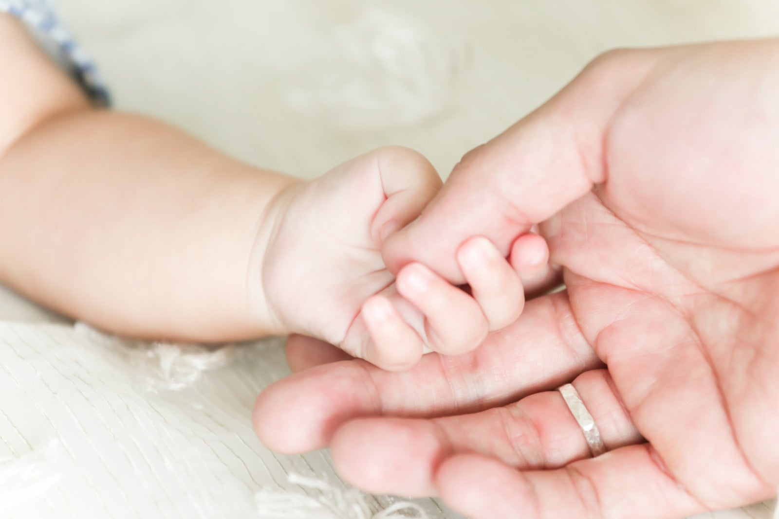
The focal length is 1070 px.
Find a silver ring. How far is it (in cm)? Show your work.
Position in the image: (583, 419)
Edges: (565, 384), (602, 454)
Apparent size = √((602 - 565)² + (454 - 384)²) = 79 px
Real size ≈ 1.8 cm
Depth = focal length × real size / apparent size = 1070 × 1.8 / 79 = 24.4 cm
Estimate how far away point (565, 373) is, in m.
0.261
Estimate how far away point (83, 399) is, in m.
0.250
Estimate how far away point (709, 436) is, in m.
0.228
